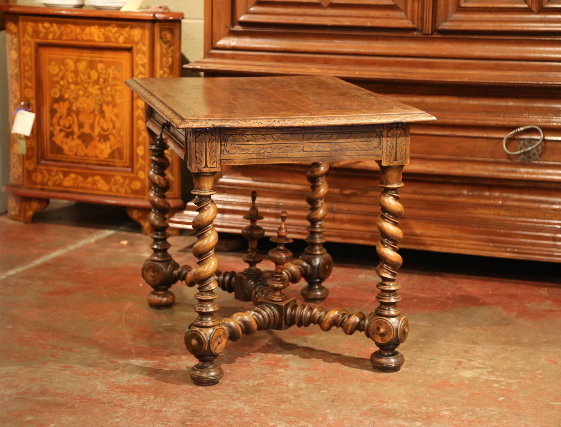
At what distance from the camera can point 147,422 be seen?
83.1 inches

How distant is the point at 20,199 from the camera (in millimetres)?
4371

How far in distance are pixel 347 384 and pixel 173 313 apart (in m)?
0.92

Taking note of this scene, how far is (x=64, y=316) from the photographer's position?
2947 mm

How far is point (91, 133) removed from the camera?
13.6ft

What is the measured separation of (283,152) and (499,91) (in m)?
1.55

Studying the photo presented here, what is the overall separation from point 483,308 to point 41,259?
7.14 feet

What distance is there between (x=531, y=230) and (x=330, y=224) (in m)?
0.96

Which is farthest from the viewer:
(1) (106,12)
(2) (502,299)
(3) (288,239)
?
(1) (106,12)

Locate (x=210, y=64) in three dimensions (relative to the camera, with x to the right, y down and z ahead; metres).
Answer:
(-0.35, -0.76, 3.67)

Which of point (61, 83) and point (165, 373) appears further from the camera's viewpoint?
point (61, 83)

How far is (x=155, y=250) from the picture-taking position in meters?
3.04

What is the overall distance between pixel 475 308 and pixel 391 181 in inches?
39.4

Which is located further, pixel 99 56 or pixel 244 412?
pixel 99 56

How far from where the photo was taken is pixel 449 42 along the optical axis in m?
3.45

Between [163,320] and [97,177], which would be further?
[97,177]

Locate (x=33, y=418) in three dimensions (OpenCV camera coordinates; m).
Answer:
(-0.73, 0.60, 2.12)

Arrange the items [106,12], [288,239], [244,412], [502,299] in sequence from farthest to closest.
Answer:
[106,12] → [502,299] → [288,239] → [244,412]

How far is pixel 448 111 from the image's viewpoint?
11.4ft

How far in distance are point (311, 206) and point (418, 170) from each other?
0.64m

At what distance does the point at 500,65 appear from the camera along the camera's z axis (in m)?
3.38

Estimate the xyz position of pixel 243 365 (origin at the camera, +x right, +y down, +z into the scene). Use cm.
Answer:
(-13, 53, 253)

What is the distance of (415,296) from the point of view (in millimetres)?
3281
